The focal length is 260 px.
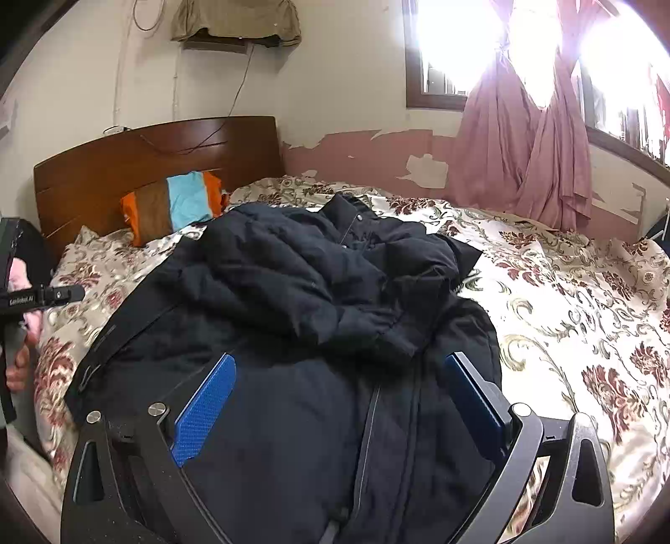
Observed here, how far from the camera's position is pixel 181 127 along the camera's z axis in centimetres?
92.8

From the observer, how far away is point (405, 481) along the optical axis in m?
0.13

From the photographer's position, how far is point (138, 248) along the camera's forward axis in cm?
74.7

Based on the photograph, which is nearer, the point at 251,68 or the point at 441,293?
the point at 441,293

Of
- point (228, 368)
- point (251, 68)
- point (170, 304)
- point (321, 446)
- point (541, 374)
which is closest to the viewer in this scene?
point (228, 368)

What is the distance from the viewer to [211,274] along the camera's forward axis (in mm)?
343

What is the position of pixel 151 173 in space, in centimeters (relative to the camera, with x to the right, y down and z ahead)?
(-85.1, -50.2, 88.2)

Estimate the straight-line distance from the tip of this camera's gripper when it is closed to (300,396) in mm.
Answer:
84

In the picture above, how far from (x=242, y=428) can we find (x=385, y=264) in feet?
0.96

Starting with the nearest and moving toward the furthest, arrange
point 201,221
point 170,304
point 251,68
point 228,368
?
1. point 228,368
2. point 170,304
3. point 201,221
4. point 251,68

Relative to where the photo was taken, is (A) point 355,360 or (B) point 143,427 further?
(A) point 355,360

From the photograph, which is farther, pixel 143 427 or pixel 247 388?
pixel 247 388

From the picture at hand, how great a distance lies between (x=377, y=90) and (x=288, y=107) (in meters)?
0.62

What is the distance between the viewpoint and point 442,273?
31.3 centimetres

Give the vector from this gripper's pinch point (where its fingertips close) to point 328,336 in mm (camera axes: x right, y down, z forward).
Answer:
(-9, 20, 136)

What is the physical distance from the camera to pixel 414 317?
0.861ft

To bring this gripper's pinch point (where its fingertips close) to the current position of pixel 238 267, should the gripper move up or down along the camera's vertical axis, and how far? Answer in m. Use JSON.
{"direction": "up", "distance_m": 0.058}

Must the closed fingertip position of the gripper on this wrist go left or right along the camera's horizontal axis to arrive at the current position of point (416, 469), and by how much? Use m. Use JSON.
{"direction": "right", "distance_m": 0.056}

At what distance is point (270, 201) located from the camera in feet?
3.97

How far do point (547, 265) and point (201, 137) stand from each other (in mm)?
1495

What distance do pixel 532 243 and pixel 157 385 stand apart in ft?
2.79

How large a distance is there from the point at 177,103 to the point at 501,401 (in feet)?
5.13

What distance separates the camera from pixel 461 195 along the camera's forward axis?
100.2cm

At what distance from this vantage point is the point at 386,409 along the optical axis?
19.5cm

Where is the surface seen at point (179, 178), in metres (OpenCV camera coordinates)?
(-0.709, -0.474, 0.944)

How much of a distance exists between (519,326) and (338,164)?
1.33 meters

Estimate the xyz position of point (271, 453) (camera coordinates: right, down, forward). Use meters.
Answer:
(-0.040, 0.107, 0.132)
